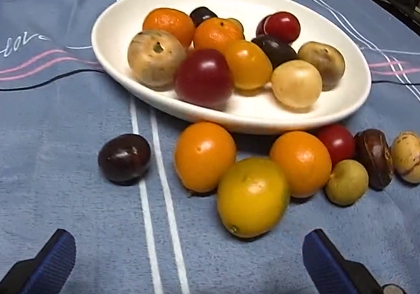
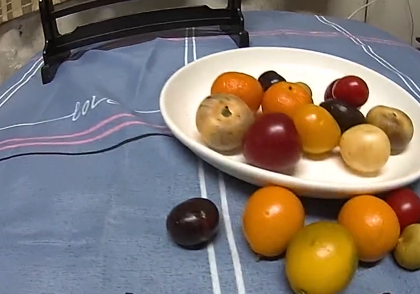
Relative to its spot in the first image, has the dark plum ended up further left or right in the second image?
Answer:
Right.
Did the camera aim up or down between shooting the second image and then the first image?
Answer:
Down.
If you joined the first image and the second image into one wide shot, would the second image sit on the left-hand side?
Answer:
Yes.
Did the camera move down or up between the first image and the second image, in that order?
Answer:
Up.
